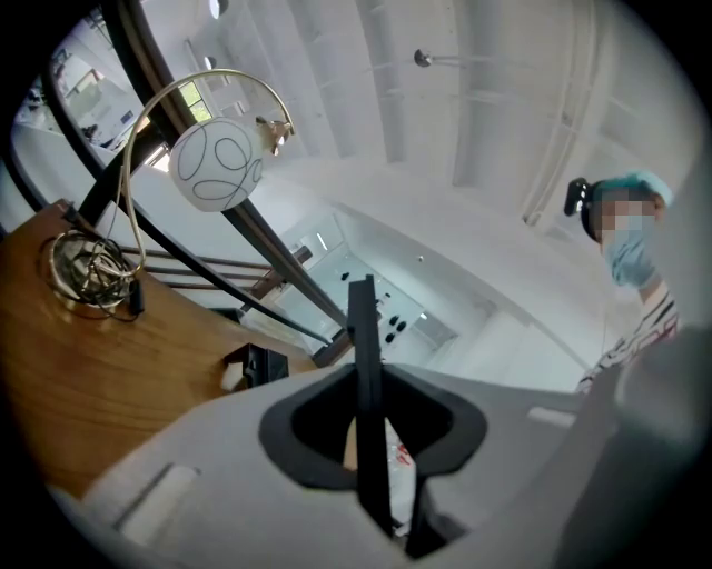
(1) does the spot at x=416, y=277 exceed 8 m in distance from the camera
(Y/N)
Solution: N.
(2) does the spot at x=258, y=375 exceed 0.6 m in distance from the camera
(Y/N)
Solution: N.
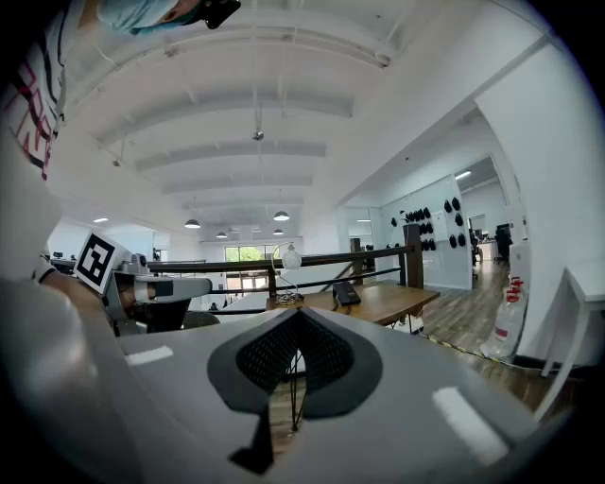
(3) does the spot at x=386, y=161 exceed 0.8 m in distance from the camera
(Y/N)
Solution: Y.
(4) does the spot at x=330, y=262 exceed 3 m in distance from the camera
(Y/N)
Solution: N.
